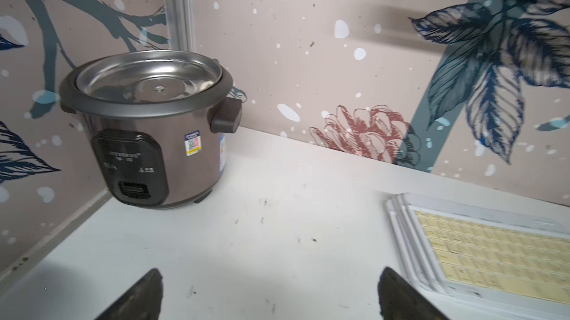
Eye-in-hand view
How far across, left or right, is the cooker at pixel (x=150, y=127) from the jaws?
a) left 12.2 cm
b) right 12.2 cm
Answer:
a)
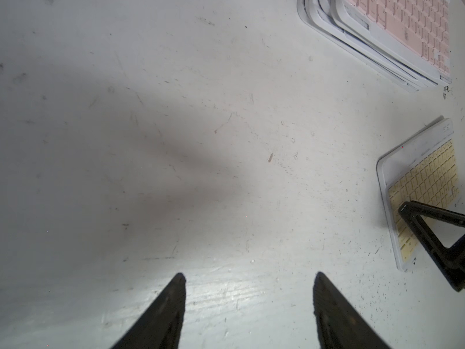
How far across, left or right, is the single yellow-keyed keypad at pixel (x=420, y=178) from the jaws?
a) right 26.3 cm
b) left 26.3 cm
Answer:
a)
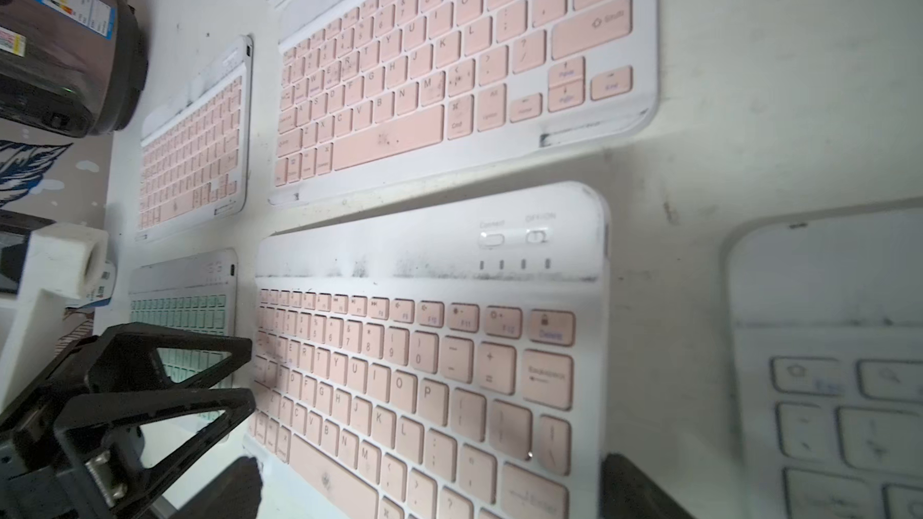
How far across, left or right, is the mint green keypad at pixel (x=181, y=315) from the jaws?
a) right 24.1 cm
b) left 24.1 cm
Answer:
b)
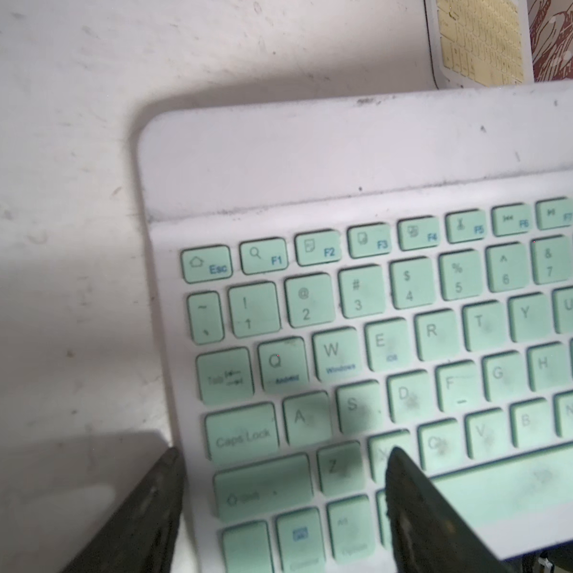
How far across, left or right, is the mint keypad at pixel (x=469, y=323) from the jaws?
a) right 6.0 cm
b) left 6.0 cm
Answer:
a)
